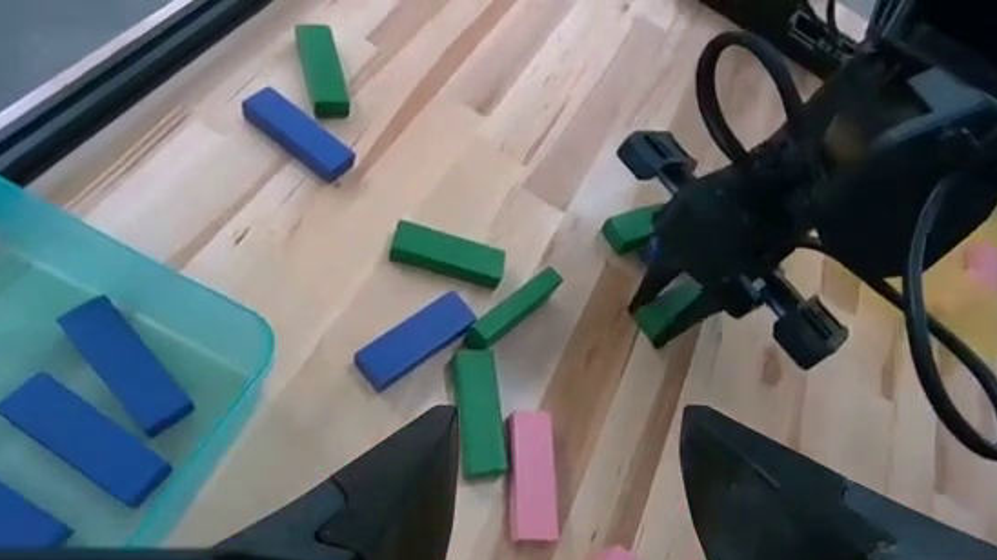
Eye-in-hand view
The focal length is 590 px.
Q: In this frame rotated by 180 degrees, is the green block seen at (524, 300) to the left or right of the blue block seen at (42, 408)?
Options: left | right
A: left
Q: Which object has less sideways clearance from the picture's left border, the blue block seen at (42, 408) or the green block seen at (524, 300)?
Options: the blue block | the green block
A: the blue block
